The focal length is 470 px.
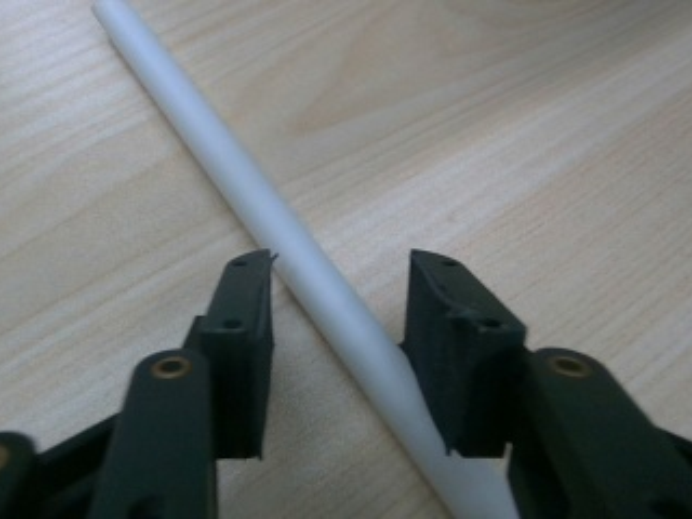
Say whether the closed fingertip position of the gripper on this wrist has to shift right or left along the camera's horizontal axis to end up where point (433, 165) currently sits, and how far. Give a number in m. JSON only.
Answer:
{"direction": "right", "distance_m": 0.025}

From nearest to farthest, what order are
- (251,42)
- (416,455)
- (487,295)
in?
(487,295), (416,455), (251,42)

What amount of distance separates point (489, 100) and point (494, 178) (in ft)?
0.098

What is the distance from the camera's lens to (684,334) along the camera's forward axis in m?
0.123

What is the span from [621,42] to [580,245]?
85mm

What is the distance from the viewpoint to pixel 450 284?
83mm

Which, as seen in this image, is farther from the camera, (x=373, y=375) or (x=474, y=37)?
(x=474, y=37)

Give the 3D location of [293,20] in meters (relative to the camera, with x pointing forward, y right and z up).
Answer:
(0.159, -0.018, 0.082)

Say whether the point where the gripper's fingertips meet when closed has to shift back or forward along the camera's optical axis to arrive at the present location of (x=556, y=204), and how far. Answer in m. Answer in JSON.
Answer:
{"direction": "forward", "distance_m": 0.023}

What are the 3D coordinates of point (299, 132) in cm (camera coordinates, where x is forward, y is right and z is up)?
(13.8, -1.4, 3.8)

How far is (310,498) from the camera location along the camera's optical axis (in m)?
0.098

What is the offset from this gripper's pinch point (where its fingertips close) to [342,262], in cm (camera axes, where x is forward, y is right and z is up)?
(0.9, -0.1, 0.6)

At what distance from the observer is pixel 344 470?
0.330 ft

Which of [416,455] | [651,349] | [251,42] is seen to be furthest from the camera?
[251,42]

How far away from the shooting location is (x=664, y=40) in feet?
0.558

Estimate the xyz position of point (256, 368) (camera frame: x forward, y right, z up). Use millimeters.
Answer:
(69, -14, -16)

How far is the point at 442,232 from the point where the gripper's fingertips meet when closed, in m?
0.033

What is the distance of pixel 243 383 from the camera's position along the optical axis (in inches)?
2.70

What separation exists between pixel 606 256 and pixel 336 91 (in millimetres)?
90

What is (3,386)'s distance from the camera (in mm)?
99

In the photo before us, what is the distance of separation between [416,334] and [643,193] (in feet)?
0.307

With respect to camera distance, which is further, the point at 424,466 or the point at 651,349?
the point at 651,349

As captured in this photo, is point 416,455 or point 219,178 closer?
point 416,455

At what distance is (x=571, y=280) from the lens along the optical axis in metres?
0.126

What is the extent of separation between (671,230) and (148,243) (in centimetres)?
14.2

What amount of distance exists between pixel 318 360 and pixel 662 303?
89mm

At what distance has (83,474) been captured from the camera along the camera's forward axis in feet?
0.196
